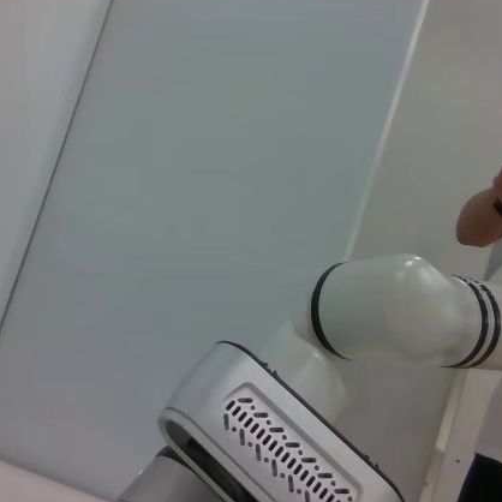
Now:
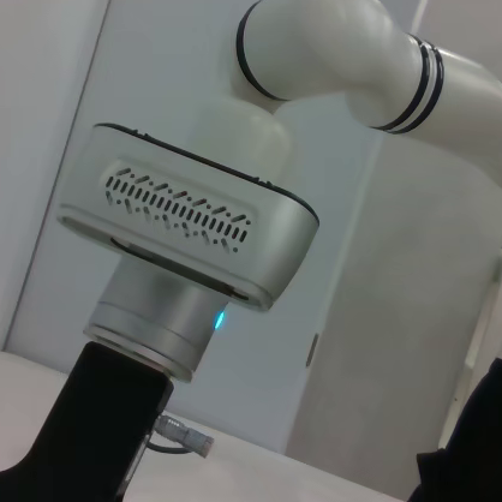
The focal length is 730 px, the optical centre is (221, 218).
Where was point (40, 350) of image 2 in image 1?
[0, 443]
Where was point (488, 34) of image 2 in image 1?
[453, 119]
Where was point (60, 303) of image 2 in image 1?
[24, 392]
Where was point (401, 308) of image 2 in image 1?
[371, 390]
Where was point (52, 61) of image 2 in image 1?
[27, 141]
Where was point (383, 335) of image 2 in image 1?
[353, 418]
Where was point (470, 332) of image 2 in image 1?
[440, 415]
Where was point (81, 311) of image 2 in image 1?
[45, 401]
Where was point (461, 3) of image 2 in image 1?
[427, 89]
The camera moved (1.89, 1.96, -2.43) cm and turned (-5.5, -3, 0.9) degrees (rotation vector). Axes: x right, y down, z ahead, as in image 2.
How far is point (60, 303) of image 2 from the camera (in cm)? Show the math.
Match in image 1: (24, 392)
Lens distortion: small
Corrected for the turn = (24, 392) rotated by (5.5, 3, -0.9) degrees = (70, 320)
Shift in y = 320 − 303 = 17 px
Pixels from centre = 320 − 218 = 102 px
Depth = (focal length × move down − pixels from centre × move ahead) / shift = (730 × 1.96 − 102 × (-2.43)) / 17 = (1430.8 − (-247.86)) / 17 = 1678.66 / 17 = 98.7 cm
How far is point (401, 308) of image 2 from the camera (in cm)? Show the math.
Match in image 1: (371, 390)
Lens distortion: small
Corrected for the turn = (371, 390) rotated by (5.5, 3, -0.9) degrees = (410, 316)
Shift in x = 410 − 401 = 9 px, too small to triangulate
Depth ≈ 198.6 cm
